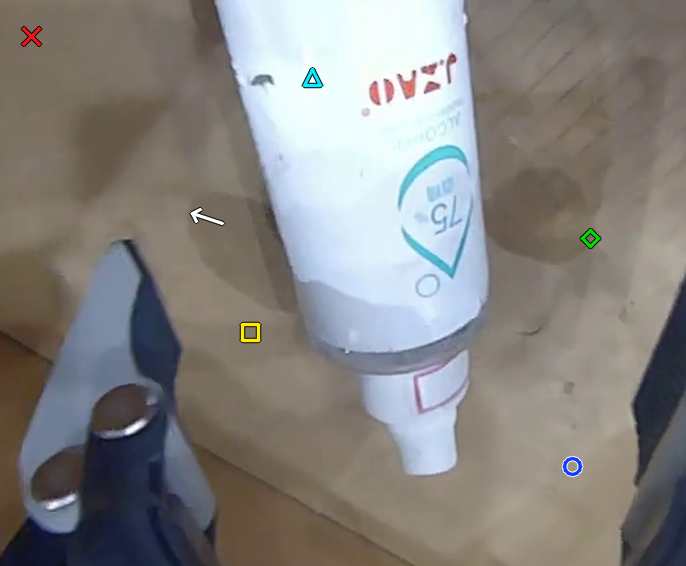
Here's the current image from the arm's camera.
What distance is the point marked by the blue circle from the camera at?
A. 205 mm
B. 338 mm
A
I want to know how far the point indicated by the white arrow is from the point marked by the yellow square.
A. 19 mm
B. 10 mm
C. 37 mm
C
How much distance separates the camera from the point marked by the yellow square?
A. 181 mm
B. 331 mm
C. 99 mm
A
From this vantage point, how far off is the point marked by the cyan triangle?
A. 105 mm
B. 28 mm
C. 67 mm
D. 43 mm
A
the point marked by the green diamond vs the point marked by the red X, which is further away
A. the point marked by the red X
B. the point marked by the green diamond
B
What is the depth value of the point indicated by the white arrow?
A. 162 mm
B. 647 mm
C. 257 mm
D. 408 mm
A
